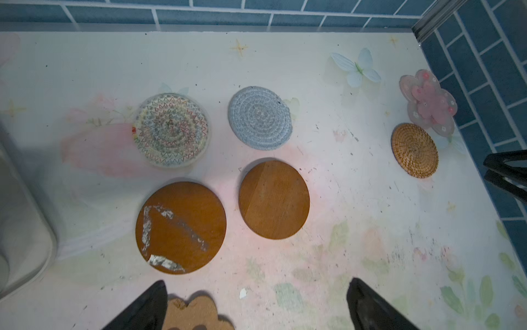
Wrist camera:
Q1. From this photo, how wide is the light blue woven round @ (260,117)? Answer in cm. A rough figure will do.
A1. 11 cm

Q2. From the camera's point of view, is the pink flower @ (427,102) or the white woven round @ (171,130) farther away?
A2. the pink flower

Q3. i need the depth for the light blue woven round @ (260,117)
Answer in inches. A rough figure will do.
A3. 12 in

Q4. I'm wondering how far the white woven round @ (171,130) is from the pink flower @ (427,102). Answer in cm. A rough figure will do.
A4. 53 cm

